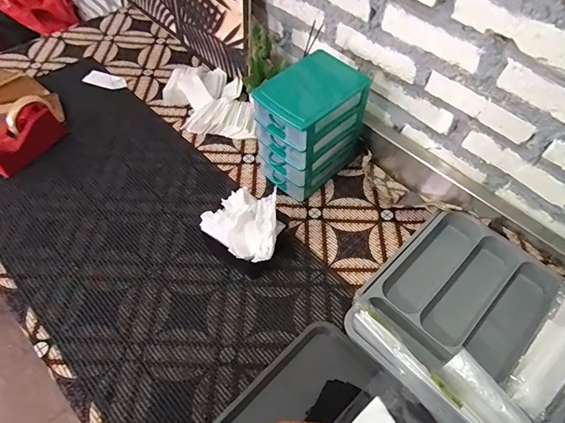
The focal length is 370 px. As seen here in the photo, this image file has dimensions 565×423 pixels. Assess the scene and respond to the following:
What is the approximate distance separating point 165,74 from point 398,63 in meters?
0.698

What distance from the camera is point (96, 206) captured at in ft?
2.592

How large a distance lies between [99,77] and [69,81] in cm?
9.2

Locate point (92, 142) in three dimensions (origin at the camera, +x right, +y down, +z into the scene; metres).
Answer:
(-0.458, -0.163, 0.931)

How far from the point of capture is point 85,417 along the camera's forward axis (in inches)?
21.72

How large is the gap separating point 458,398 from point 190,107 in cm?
86.5

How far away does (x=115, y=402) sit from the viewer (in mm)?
561

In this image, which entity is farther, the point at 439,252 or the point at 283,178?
the point at 283,178

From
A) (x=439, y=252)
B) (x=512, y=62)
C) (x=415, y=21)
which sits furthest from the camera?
(x=439, y=252)

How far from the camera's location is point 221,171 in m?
0.845

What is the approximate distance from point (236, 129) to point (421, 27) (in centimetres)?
45.5

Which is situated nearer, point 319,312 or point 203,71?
point 319,312

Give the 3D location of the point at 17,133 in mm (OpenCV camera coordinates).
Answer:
(-572, -166, 844)

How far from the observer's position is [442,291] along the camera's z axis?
63.6 centimetres

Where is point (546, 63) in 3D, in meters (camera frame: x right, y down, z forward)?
(0.366, -0.205, 0.506)

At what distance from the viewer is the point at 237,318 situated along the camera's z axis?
0.641m

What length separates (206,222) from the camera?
2.099 feet

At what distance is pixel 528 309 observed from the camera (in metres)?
0.640

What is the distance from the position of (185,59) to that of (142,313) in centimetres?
80.8

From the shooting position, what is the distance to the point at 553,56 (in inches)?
19.55

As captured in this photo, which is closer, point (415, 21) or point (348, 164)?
point (415, 21)

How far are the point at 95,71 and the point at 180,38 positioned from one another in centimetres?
26.6

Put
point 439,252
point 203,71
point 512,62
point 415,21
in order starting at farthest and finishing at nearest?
point 203,71 → point 439,252 → point 415,21 → point 512,62
